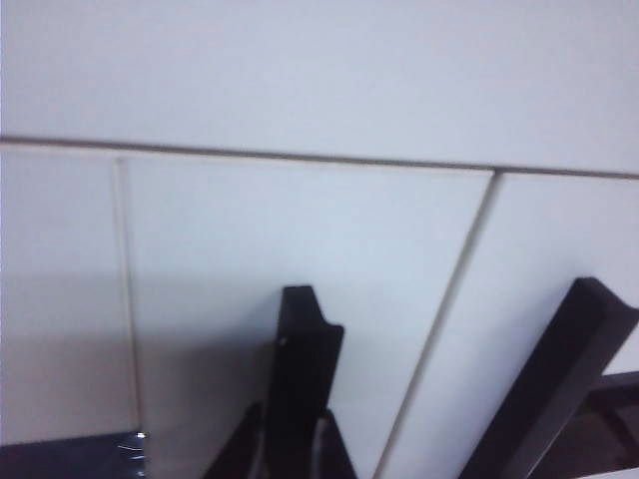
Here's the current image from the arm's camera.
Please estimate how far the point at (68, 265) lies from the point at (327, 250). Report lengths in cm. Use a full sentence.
The distance separating the point at (68, 265) and the point at (327, 250) is roughly 5 cm.
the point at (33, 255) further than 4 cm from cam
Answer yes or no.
yes
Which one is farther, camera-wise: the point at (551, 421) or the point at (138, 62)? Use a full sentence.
Of the point at (551, 421) and the point at (138, 62), the camera is farther from the point at (551, 421).
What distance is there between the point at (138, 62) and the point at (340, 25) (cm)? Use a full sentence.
From the point at (138, 62) to the point at (340, 25) it is 3 cm.
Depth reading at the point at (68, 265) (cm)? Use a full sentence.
Along the camera's viewing axis, the point at (68, 265) is 8 cm out.
